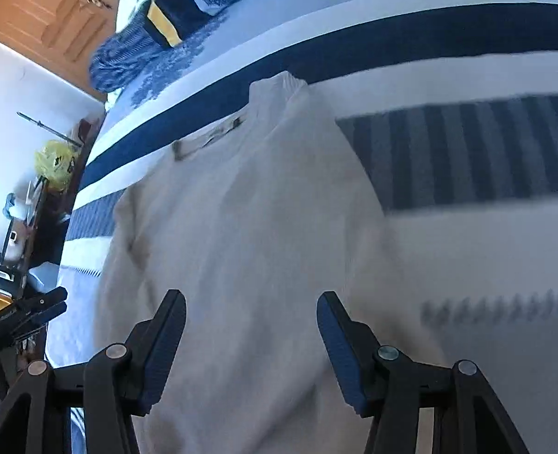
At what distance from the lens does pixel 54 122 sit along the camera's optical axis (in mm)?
1606

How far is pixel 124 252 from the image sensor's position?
340mm

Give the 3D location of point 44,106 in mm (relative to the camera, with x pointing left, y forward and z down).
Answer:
(1829, 1513, -961)

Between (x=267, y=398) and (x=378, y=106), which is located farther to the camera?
(x=378, y=106)

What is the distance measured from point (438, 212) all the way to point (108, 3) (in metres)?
2.059

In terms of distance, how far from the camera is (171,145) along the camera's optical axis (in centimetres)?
39.3

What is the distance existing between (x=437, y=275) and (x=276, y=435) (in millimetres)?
166

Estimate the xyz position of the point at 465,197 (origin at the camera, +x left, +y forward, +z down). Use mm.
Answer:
(-138, 175, -21)

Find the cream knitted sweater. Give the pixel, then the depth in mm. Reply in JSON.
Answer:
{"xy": [256, 236], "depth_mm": 246}

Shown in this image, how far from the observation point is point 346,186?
0.716 feet

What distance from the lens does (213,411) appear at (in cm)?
20.3

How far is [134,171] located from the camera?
1.553 feet

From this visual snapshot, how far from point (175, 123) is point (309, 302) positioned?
39.4 centimetres

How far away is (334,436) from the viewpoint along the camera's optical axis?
0.151 metres

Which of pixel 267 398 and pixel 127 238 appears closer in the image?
pixel 267 398

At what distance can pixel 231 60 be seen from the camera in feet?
1.379

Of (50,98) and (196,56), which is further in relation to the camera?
(50,98)

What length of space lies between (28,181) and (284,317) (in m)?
2.105
